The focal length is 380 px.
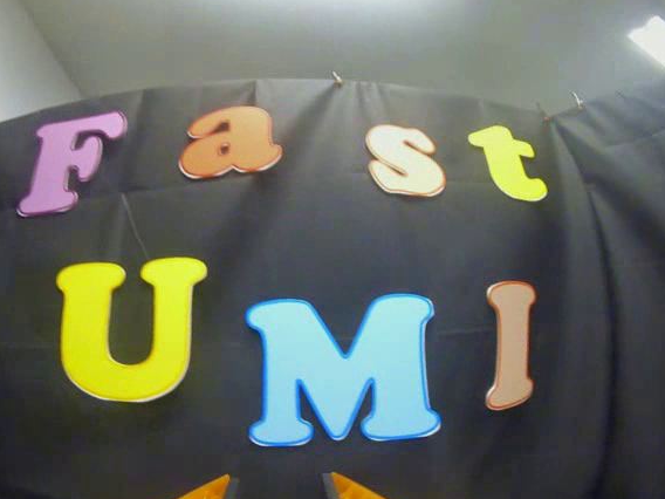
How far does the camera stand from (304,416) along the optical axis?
642 millimetres

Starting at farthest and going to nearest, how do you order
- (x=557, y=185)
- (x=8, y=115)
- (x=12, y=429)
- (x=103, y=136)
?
(x=8, y=115)
(x=557, y=185)
(x=103, y=136)
(x=12, y=429)

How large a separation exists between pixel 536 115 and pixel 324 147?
2.496ft

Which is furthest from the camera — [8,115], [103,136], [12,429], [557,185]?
[8,115]

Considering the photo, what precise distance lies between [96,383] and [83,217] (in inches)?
16.10

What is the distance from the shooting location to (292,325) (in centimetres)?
69.6

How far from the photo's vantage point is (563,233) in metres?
0.905

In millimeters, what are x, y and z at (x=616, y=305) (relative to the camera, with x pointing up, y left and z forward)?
(-115, -790, 841)

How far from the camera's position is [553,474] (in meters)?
0.698

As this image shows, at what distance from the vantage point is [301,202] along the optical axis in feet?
2.614

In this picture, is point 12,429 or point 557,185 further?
point 557,185

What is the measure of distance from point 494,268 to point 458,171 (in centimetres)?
28.7

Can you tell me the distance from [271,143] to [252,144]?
4.2 centimetres

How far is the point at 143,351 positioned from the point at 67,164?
56.6 cm

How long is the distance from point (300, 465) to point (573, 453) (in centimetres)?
72.7

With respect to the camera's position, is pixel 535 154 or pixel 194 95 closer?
pixel 194 95

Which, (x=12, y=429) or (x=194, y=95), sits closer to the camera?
(x=12, y=429)

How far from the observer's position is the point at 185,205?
29.91 inches

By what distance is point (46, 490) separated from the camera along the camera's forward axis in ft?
1.545

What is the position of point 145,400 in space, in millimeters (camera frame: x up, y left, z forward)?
(-304, 342, 589)

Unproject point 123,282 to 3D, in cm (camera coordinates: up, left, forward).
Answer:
(-6.0, 41.0, 67.8)

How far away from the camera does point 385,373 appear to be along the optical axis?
27.24 inches

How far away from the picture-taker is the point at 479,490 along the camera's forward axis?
0.659m
